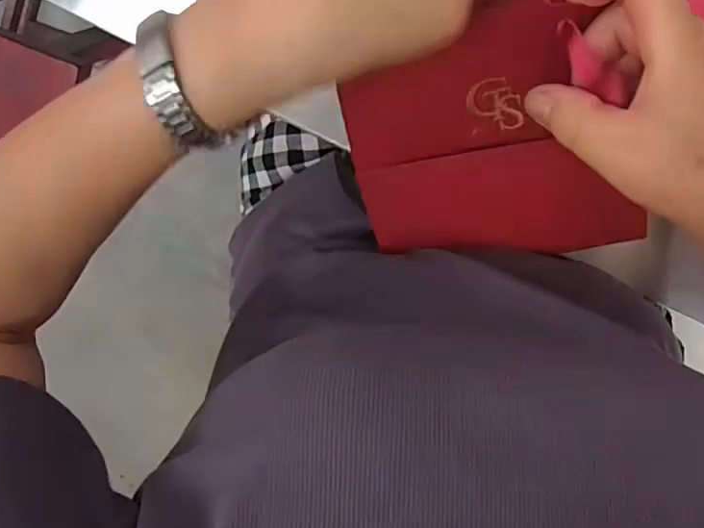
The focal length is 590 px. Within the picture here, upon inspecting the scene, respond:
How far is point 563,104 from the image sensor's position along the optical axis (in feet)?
0.722

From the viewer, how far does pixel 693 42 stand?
17.7 centimetres

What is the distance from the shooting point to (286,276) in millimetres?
319

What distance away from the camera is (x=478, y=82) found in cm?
24.9

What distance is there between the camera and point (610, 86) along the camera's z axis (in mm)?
224

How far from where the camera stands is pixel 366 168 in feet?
0.913
